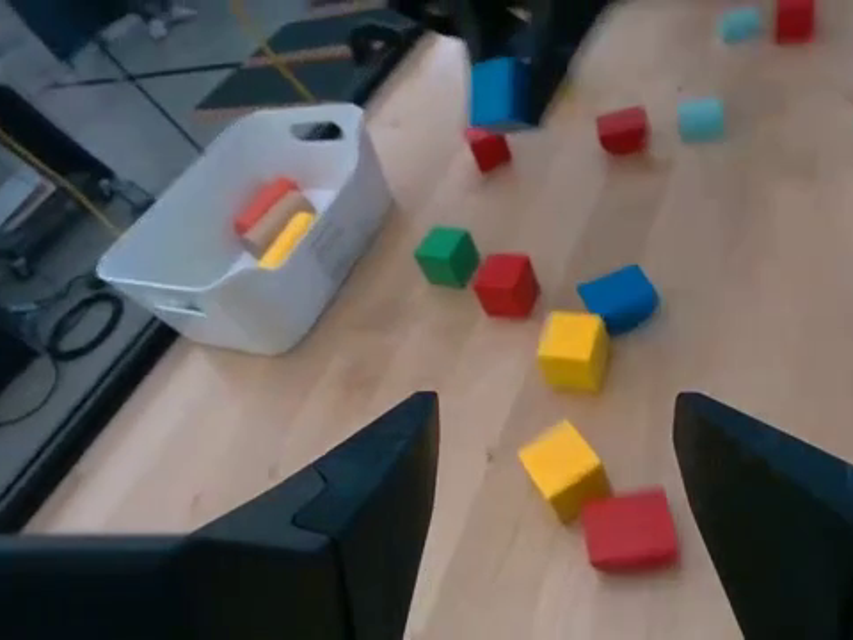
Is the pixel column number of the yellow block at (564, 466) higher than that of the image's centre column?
yes
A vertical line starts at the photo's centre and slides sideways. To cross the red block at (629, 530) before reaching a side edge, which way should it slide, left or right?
right
